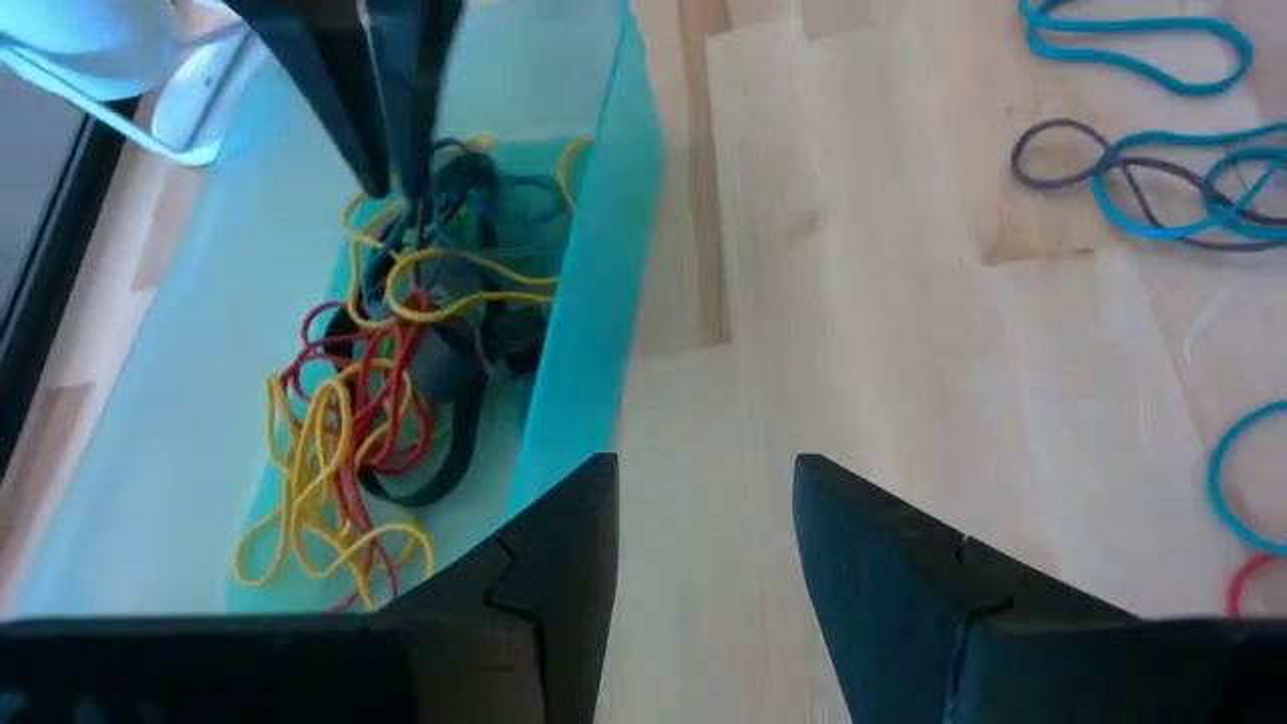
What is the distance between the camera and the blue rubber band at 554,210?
283 millimeters
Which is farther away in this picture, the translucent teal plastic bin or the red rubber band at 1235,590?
The translucent teal plastic bin
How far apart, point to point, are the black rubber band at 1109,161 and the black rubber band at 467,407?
243 millimeters
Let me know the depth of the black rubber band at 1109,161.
216 millimeters
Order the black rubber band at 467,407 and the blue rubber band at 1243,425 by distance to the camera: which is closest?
The blue rubber band
